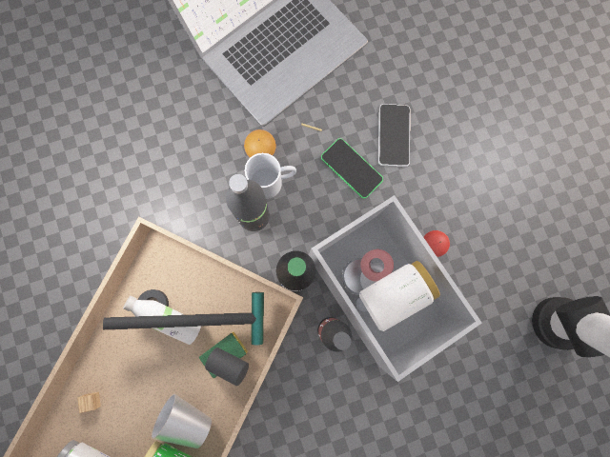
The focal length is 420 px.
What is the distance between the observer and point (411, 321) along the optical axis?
974mm

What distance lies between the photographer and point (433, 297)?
2.623ft

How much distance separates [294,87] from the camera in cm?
104.6

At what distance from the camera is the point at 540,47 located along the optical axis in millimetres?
1098

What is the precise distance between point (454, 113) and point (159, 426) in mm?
999

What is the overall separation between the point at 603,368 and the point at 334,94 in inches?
35.86

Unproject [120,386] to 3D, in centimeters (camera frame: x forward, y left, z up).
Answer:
(93.2, 40.9, -35.0)

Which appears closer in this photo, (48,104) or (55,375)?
(55,375)

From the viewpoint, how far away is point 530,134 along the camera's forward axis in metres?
1.059

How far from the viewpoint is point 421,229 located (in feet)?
3.320

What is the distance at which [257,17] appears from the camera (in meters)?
1.072

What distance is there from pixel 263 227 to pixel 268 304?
0.180 metres

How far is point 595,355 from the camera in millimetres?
840

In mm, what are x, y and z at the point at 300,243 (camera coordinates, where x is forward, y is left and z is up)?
(997, 10, -35)

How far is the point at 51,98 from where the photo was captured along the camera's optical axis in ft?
3.390

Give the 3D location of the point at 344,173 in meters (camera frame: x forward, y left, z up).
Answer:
(1.019, -0.096, 0.133)

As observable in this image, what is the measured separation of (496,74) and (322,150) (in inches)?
19.48

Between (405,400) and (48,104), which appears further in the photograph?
(48,104)

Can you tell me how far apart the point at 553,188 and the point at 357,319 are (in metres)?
0.625

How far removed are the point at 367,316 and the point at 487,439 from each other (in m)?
0.378

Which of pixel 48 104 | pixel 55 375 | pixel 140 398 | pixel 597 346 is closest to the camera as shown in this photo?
pixel 597 346

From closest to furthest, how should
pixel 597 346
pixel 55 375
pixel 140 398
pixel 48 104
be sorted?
pixel 597 346, pixel 55 375, pixel 140 398, pixel 48 104
